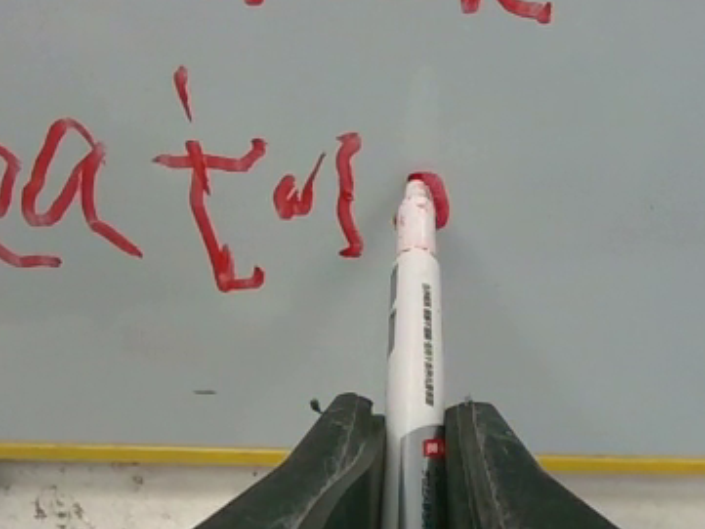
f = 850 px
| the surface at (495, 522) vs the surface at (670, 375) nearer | the surface at (495, 522) |
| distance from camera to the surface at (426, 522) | 11 centimeters |
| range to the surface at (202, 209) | 21 centimeters |
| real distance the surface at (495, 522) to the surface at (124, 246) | 15 centimeters |
